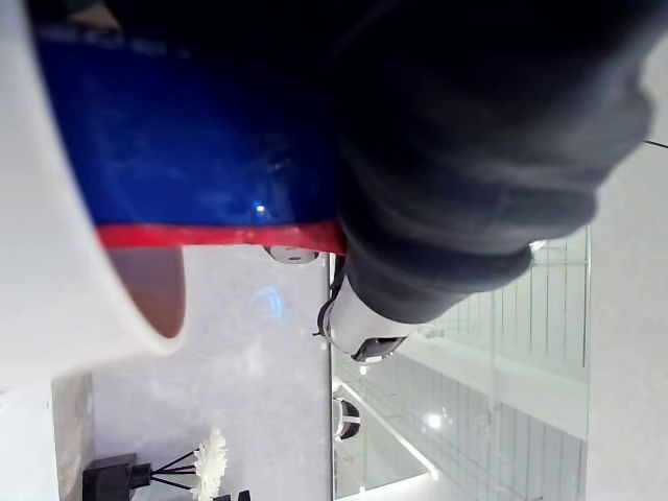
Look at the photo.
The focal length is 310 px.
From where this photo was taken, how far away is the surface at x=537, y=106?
Approximately 88 millimetres
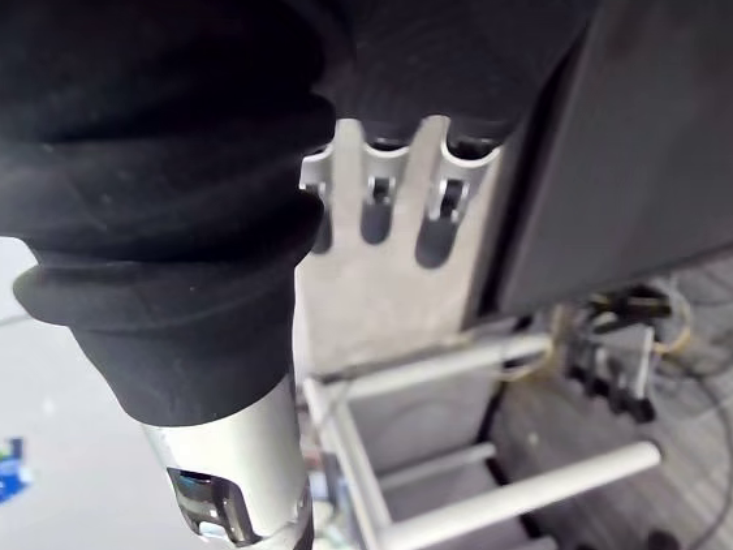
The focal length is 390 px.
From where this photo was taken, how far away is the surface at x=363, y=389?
Approximately 1084 millimetres
